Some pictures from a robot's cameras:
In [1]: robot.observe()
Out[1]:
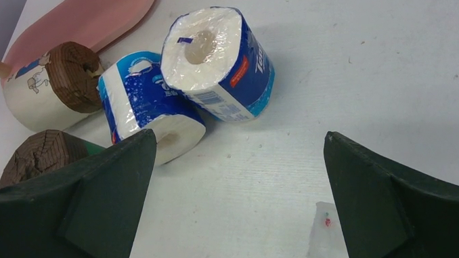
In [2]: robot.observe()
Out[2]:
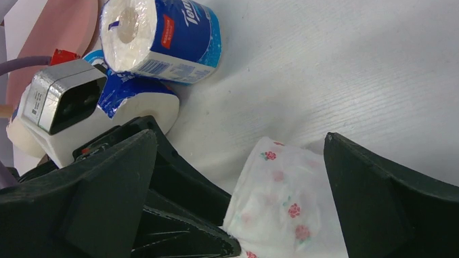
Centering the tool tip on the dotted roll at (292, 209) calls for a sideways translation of 3.6 cm right.
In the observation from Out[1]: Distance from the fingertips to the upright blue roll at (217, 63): 16.0 cm.
